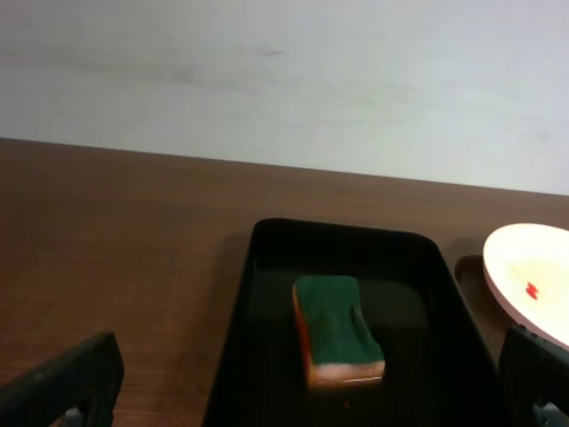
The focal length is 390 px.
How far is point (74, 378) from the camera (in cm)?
7.6
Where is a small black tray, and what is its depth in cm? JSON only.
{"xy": [438, 389], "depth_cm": 29.2}
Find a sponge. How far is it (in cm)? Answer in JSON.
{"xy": [343, 356], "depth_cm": 28.7}
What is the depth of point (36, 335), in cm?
29.0
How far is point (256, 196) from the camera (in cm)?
52.9
